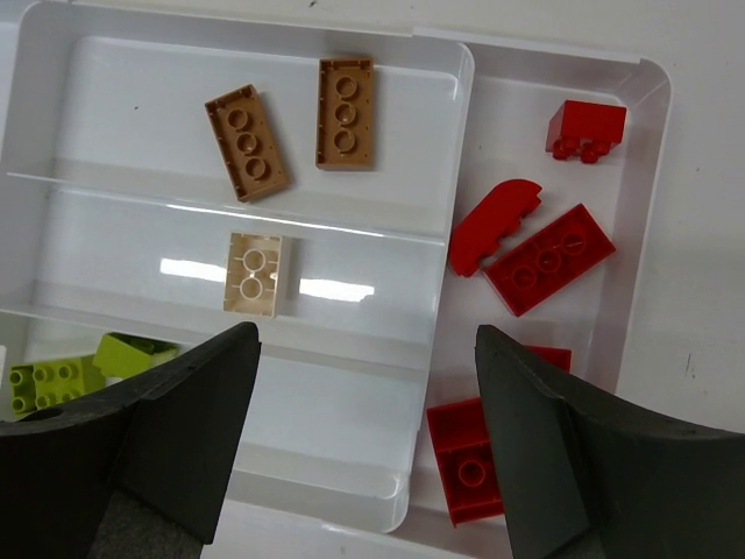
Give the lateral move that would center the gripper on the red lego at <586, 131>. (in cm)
11.1 cm right.
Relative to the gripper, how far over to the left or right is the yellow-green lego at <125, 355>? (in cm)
14.0 cm left.
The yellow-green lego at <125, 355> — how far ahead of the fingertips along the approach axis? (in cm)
~4.8 cm.
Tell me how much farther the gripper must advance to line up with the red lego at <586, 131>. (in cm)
~12.9 cm.
